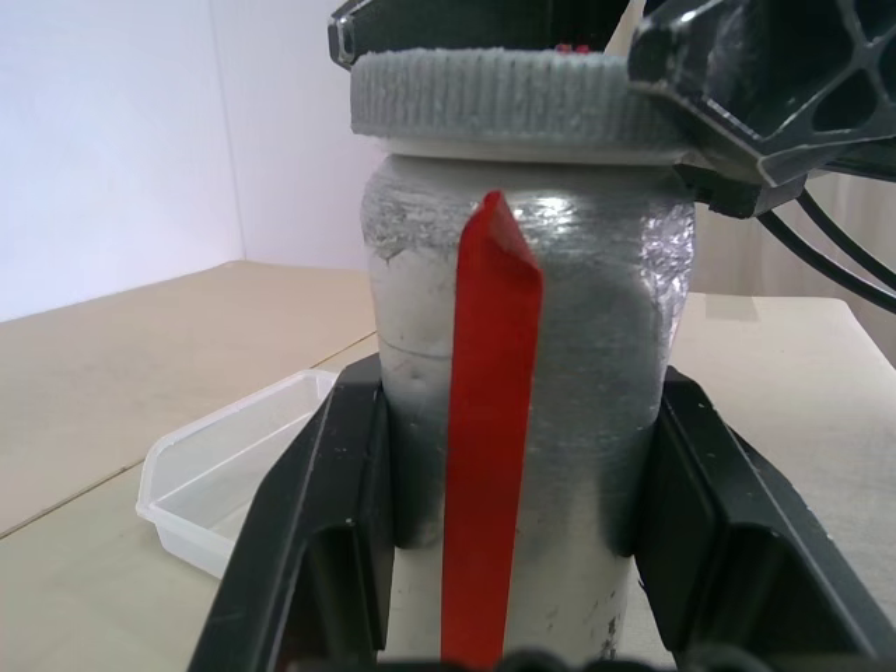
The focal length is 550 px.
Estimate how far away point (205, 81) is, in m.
0.739
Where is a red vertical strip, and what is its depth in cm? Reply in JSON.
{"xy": [499, 276], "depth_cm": 5.9}
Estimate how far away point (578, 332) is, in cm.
6.1
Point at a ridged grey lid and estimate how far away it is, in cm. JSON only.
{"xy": [499, 98], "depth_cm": 5.7}
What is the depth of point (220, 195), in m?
0.774
